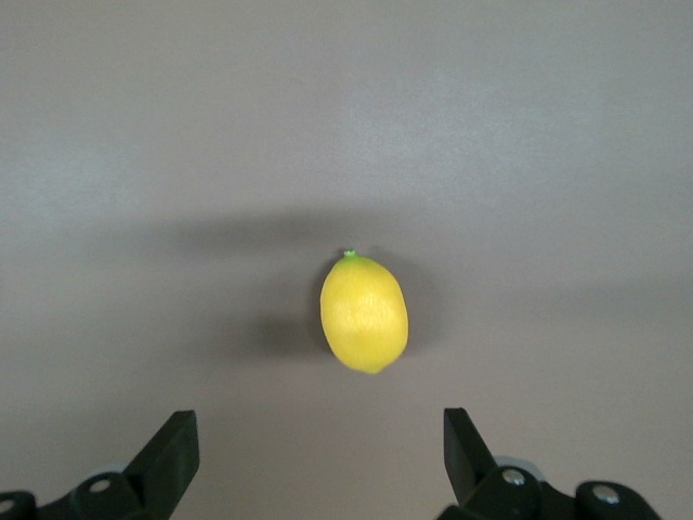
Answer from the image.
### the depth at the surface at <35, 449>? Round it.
14 inches

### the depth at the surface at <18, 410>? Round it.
14 inches

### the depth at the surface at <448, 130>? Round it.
12 inches

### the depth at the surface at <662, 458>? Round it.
13 inches

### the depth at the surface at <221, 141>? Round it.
12 inches

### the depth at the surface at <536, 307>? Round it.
13 inches

